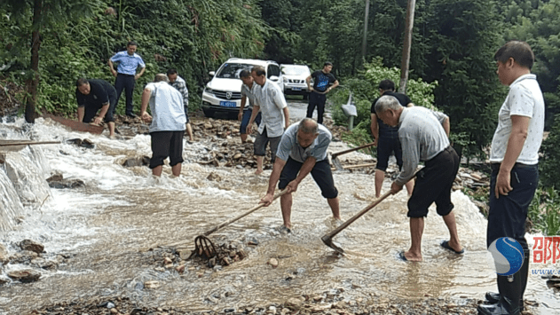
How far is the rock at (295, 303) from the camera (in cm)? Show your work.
Endpoints: (284, 303), (304, 303)
Actual span ≈ 15.2 cm
Span in the image = 304 - 284 = 20 px
Focal length ≈ 570 px
Depth = focal length × actual span / span in the image = 570 × 15.2 / 20 = 433.2 cm
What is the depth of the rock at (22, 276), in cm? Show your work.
Endpoints: (7, 275), (41, 275)
Actual span ≈ 29.2 cm
Span in the image = 41 - 7 = 34 px
Depth = focal length × actual span / span in the image = 570 × 29.2 / 34 = 489.5 cm
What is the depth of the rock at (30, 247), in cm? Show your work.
Endpoints: (19, 243), (44, 249)
Actual span ≈ 25.4 cm
Span in the image = √((44 - 19)² + (249 - 243)²) = 26 px
Depth = focal length × actual span / span in the image = 570 × 25.4 / 26 = 556.8 cm
